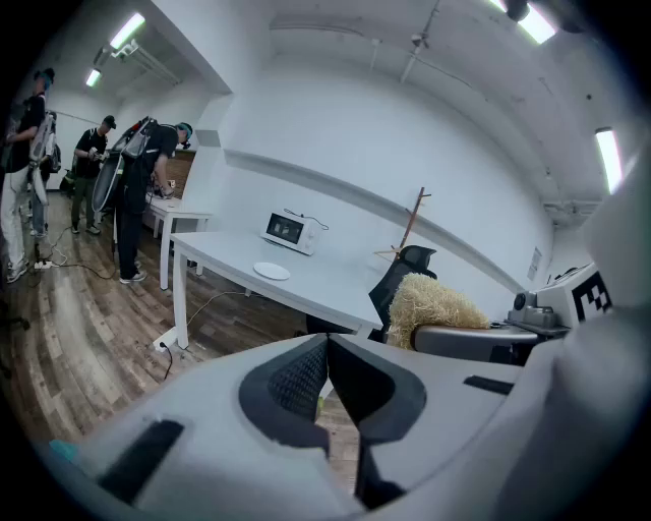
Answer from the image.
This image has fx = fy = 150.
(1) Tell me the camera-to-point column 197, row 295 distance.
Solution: Approximately 120.4 centimetres.
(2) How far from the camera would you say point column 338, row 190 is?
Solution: Depth: 146.8 centimetres.
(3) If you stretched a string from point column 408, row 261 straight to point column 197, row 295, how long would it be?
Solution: Approximately 188.4 centimetres.
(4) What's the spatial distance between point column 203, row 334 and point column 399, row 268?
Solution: I get 158.2 centimetres.
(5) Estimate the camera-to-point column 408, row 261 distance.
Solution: Close to 107.5 centimetres.
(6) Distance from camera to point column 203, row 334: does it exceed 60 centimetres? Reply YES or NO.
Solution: YES
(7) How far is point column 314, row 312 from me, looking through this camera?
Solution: About 53.1 centimetres from the camera.
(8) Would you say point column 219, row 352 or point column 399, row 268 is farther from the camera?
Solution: It would be point column 399, row 268.
